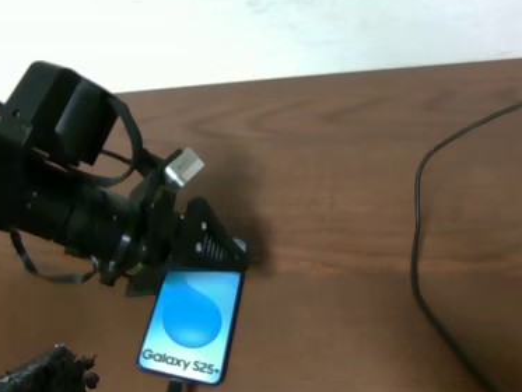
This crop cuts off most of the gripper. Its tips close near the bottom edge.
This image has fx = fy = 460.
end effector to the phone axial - 25.5 cm.
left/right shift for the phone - 10.2 cm to the left.
